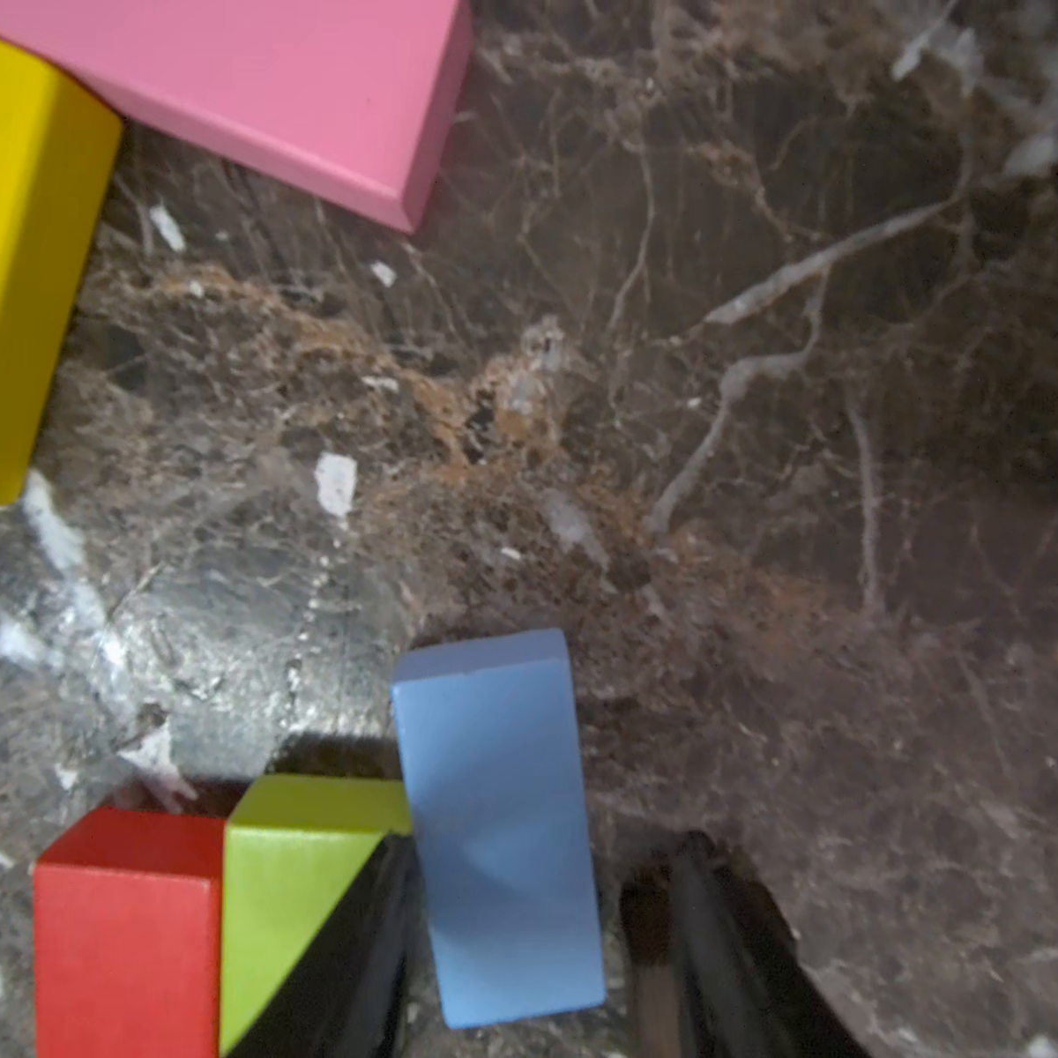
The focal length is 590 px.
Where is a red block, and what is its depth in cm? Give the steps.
Pixel: (132, 872)
Edges: (34, 932), (219, 932)
Apparent size = 219 − 34 = 185 px
Actual size ≈ 2.9 cm
Distance from the camera = focal length × actual size ÷ apparent size = 590 × 2.9 ÷ 185 = 9.2 cm
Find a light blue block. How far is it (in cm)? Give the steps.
Pixel: (486, 707)
Edges: (416, 841), (586, 817)
Apparent size = √((586 − 416)² + (841 − 817)²) = 172 px
Actual size ≈ 2.7 cm
Distance from the camera = focal length × actual size ÷ apparent size = 590 × 2.7 ÷ 172 = 9.3 cm
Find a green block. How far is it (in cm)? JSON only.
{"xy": [303, 831], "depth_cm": 9.5}
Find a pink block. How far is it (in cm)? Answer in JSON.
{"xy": [315, 90], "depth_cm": 7.9}
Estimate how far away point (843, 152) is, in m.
0.10
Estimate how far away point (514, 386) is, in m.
0.10
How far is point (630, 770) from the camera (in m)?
0.11
